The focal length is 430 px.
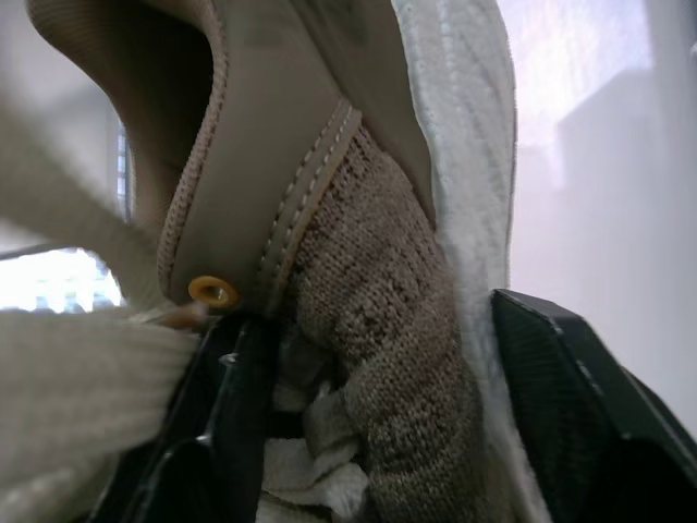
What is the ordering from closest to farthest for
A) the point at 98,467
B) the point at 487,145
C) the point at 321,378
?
1. the point at 98,467
2. the point at 321,378
3. the point at 487,145

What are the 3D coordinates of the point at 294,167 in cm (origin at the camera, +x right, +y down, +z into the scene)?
(-0.9, -1.6, 7.2)

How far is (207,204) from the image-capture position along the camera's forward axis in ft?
0.236

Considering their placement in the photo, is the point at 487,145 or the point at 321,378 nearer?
the point at 321,378

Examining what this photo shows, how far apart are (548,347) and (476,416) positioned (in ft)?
0.059

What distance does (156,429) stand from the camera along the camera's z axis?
0.216ft

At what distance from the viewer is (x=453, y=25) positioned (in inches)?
4.51

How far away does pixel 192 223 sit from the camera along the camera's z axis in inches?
2.88

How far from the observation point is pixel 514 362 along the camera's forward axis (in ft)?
0.288

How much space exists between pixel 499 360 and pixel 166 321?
70 mm

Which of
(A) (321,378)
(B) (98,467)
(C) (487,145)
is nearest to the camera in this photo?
(B) (98,467)

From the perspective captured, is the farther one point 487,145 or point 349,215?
point 487,145

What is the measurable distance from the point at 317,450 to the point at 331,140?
5.8 cm

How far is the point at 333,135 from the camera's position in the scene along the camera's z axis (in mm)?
74

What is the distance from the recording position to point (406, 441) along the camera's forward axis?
7.1cm

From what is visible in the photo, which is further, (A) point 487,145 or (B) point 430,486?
(A) point 487,145

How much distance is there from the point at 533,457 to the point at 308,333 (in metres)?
0.048

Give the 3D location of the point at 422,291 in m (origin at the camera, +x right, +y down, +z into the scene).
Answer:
(0.013, 0.005, 0.076)

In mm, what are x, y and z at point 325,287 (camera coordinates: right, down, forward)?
(-4, 4, 73)

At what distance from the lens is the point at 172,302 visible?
0.081m

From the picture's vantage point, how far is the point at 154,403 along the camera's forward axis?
0.066 m
